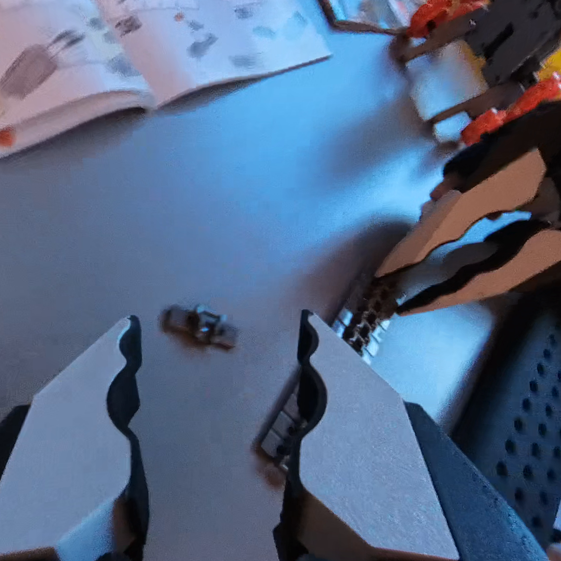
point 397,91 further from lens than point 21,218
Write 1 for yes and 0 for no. 1
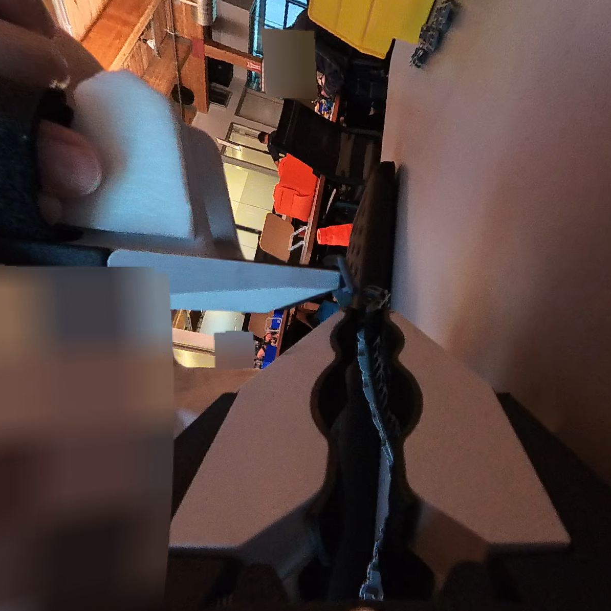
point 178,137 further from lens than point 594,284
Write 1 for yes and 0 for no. 1
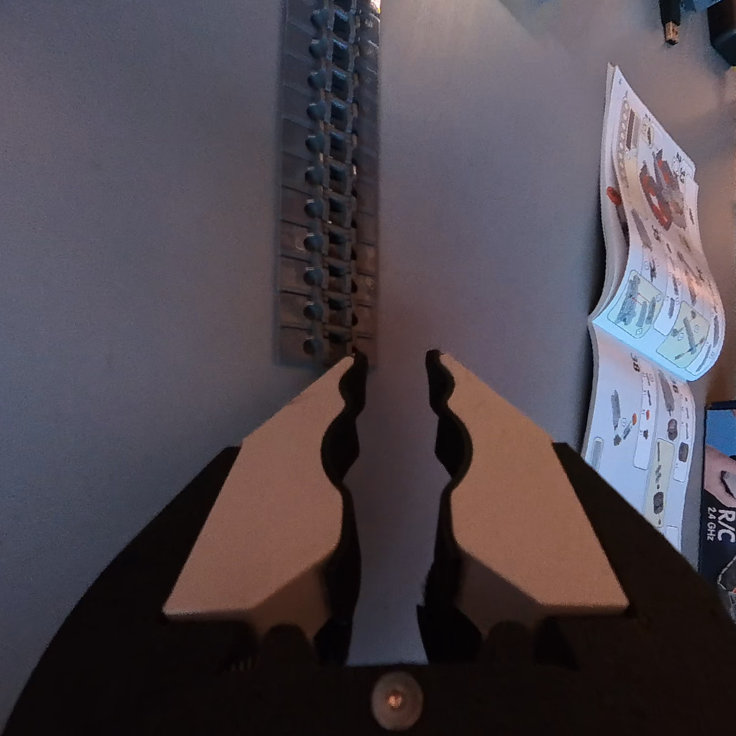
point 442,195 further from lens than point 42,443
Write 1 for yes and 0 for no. 1
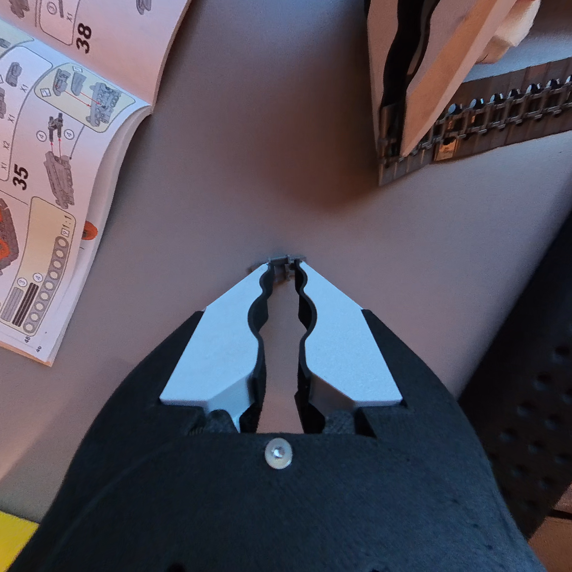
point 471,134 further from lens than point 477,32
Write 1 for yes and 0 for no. 1
